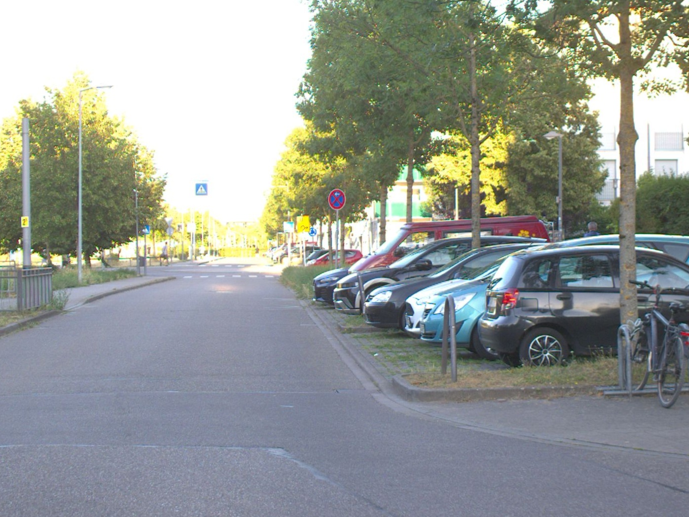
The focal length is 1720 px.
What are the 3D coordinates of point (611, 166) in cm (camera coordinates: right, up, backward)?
(1232, 421, -7938)

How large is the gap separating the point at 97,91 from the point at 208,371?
57.4 m

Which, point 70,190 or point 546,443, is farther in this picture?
point 70,190

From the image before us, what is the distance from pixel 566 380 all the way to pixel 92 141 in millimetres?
60466

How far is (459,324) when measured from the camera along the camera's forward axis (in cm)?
2271

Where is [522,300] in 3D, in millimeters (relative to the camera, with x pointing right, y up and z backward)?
(2106, -500, -20387)

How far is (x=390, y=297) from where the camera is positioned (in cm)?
2823

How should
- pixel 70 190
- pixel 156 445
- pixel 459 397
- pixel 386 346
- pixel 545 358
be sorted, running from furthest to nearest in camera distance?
1. pixel 70 190
2. pixel 386 346
3. pixel 545 358
4. pixel 459 397
5. pixel 156 445

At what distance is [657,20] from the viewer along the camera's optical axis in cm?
1694

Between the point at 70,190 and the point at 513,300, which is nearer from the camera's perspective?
the point at 513,300

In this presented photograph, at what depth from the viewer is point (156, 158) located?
77.7m

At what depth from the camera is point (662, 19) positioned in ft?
55.6

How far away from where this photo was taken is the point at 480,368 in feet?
71.5

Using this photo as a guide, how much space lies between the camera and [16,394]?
61.8 ft

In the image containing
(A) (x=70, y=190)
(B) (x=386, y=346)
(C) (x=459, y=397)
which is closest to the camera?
(C) (x=459, y=397)

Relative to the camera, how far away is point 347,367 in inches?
905

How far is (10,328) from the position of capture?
31.4 metres

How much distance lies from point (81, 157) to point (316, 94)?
93.5 feet

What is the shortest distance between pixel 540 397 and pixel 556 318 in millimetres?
3040

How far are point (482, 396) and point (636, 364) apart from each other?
1555 mm

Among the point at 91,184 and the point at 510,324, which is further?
the point at 91,184

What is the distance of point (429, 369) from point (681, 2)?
6.81m

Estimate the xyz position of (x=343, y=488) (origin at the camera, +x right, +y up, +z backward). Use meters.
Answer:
(-0.01, -1.50, -11.34)
